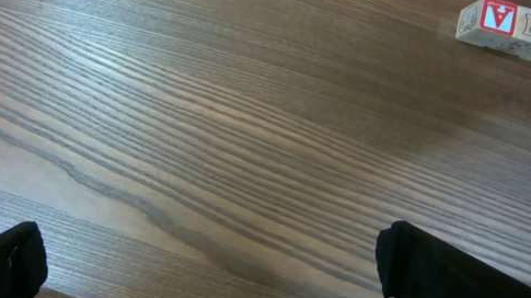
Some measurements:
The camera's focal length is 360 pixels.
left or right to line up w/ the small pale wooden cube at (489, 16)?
Right.
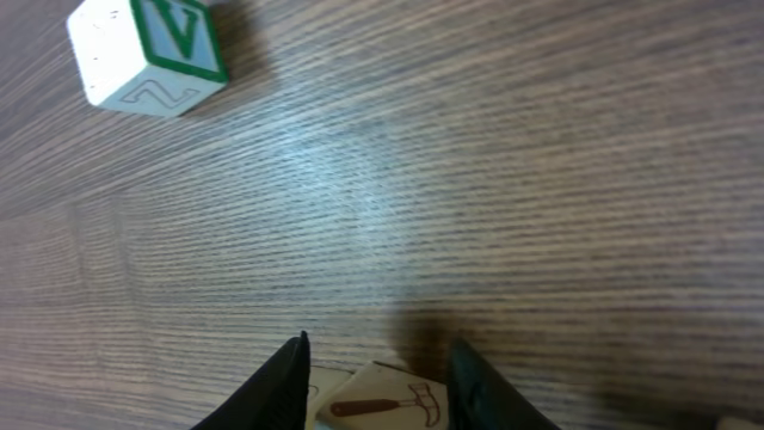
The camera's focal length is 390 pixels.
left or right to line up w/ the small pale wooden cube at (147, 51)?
Left.
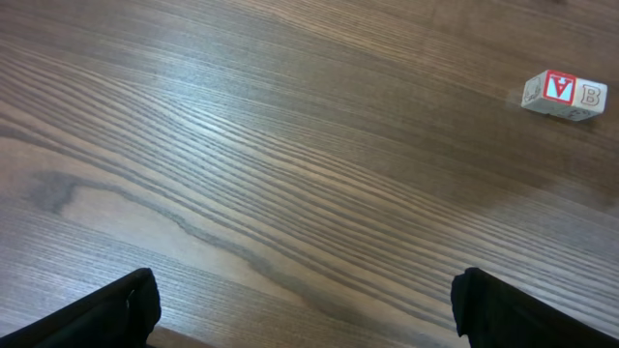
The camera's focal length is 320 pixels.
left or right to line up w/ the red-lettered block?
Right.
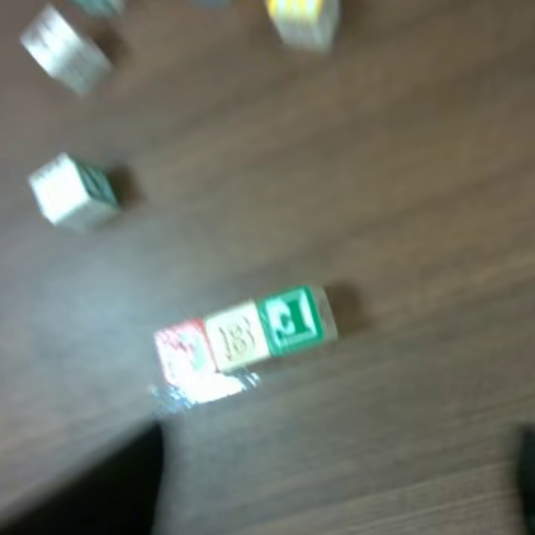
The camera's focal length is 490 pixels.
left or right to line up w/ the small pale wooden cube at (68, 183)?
Left.
